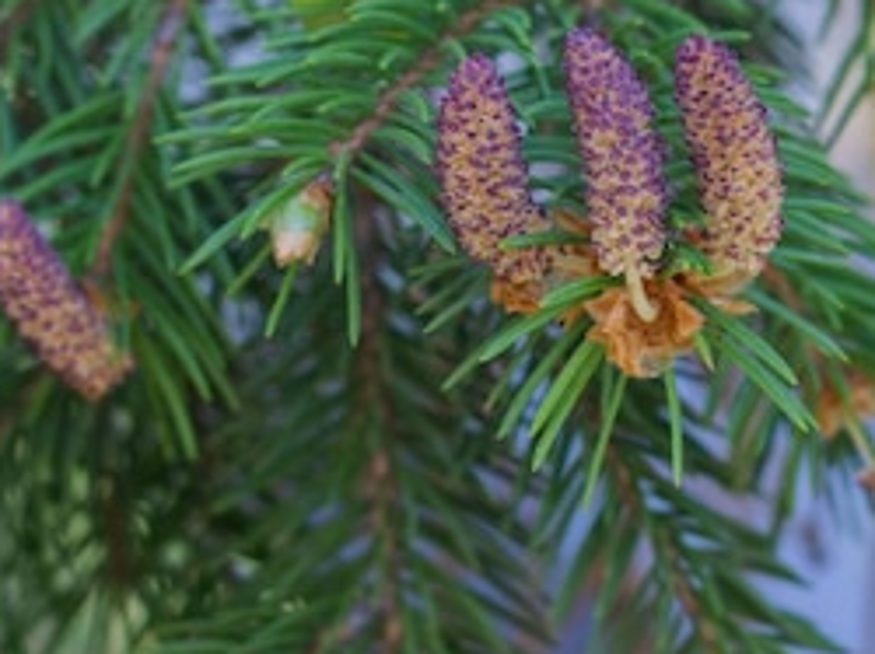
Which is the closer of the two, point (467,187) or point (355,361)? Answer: point (467,187)
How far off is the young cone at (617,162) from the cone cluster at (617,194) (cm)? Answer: ~0.3 cm
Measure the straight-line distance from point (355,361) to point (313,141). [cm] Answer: ~5.9 cm
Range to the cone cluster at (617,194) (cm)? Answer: ~29.5 cm
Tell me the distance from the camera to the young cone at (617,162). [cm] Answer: ~29.6 cm
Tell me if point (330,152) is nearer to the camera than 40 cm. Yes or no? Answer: yes
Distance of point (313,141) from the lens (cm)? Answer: ~30.5 cm
